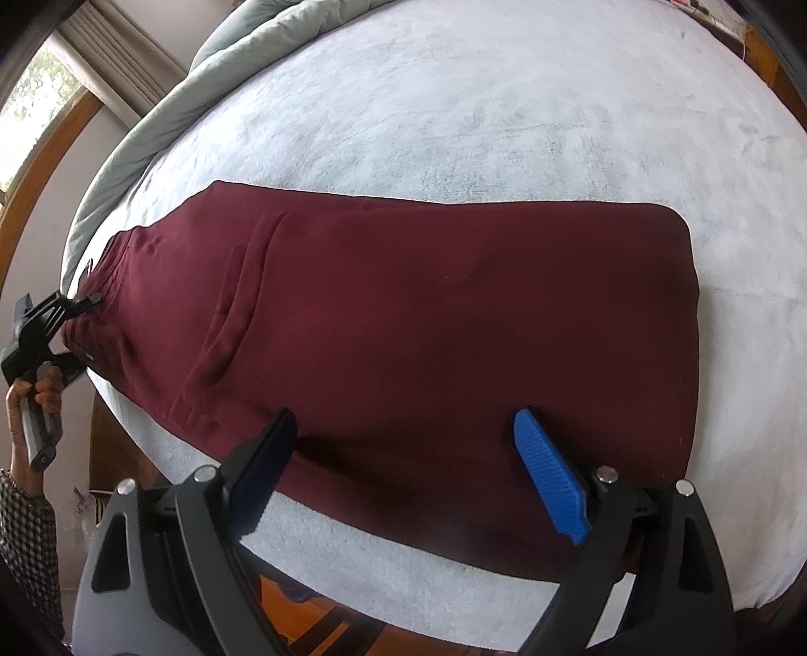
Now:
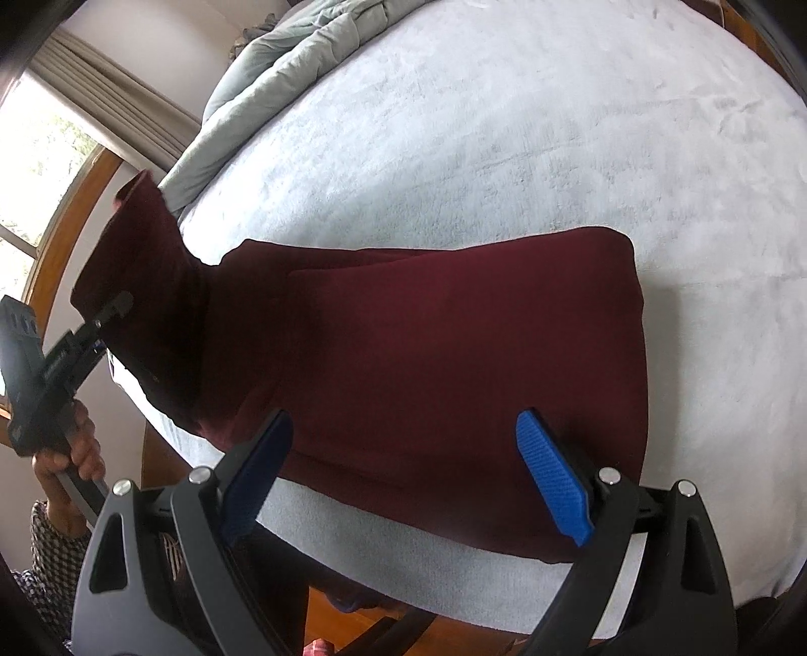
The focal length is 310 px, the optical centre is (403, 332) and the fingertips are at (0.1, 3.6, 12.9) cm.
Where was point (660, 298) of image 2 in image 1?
[703, 295]
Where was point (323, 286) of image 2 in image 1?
[309, 232]
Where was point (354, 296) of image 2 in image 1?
[353, 247]
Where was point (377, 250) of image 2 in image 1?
[379, 199]
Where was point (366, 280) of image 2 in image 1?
[371, 228]
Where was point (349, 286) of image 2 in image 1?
[345, 233]
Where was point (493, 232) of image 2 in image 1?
[519, 196]
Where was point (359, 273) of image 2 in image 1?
[361, 219]
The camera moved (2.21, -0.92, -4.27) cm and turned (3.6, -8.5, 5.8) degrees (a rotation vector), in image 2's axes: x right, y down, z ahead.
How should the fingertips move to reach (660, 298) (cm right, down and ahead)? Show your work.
Match in image 1: (703, 295)
Lens distortion: too large to triangulate
Depth ≈ 13.6 cm
Right of the camera ≈ 15.4 cm
Down from the camera ≈ -2.0 cm
From the fingertips = (right, down, depth) − fingertips = (15.4, -2.0, 13.6) − (0.1, 3.6, 12.9) = (15.3, -5.6, 0.7) cm
Would closing now pinch that exact spot? no
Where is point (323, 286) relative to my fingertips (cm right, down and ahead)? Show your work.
Match in image 1: (309, 232)
Lens distortion: too large to triangulate
Depth ≈ 20.4 cm
Right of the camera ≈ -5.4 cm
Down from the camera ≈ -3.2 cm
From the fingertips = (right, down, depth) − fingertips = (-5.4, -3.2, 20.4) − (0.1, 3.6, 12.9) = (-5.5, -6.8, 7.5) cm
Would closing now pinch that exact spot? no
